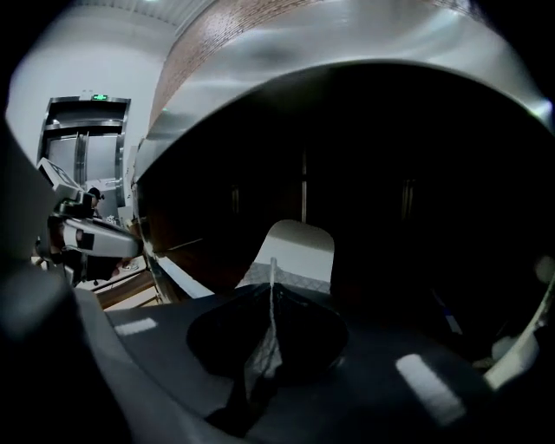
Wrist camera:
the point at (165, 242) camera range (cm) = 37.7
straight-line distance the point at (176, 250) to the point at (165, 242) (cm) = 5.0
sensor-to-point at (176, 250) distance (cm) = 39.0
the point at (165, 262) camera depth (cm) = 30.7
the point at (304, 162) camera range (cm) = 45.9
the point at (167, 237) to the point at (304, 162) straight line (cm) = 56.6
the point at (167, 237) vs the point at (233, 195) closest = point at (167, 237)
